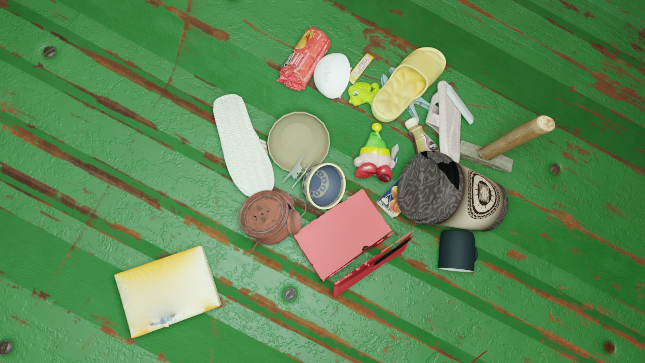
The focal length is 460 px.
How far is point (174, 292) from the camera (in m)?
0.99
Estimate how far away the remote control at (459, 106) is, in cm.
122.1
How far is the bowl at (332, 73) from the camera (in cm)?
118.6
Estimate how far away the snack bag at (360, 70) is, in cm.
123.9
